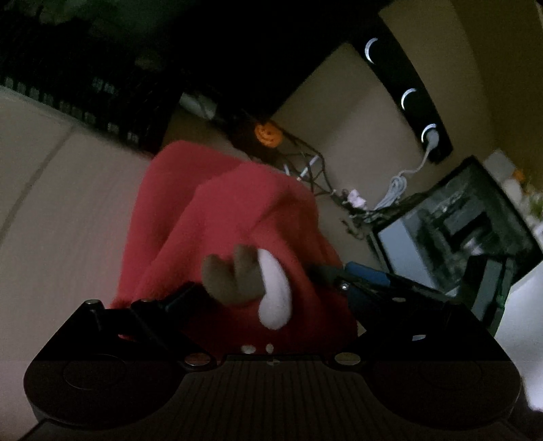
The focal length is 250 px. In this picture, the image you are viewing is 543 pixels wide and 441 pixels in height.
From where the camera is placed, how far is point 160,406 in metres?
0.042

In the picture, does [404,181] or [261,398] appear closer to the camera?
[261,398]

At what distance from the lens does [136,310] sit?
0.086m

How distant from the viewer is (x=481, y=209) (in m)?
0.474

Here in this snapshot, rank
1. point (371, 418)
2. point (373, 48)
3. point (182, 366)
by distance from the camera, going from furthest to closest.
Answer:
1. point (373, 48)
2. point (182, 366)
3. point (371, 418)

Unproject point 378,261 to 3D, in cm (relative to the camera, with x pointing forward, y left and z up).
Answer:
(66.0, -29.5, -9.1)

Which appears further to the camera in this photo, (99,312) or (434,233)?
(434,233)

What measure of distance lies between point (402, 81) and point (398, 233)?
15.71 inches

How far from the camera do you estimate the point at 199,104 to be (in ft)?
1.155

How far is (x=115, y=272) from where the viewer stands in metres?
0.174

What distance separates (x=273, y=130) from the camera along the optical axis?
44.4cm

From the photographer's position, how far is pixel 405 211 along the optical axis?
2.094ft

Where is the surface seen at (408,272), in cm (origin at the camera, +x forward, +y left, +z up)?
(58.5, -35.4, -11.5)

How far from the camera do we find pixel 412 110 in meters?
0.454

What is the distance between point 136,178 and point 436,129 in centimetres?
61.9

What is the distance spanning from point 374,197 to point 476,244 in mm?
320

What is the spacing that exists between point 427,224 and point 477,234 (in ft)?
0.481

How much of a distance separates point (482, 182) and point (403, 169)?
0.764 ft

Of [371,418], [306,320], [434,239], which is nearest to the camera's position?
[371,418]

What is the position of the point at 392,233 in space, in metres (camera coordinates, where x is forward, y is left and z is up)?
(0.646, -0.333, -0.014)

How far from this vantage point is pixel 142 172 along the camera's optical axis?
23.7 cm

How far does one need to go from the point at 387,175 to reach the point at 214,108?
0.478 meters

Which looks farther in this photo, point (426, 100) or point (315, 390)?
point (426, 100)
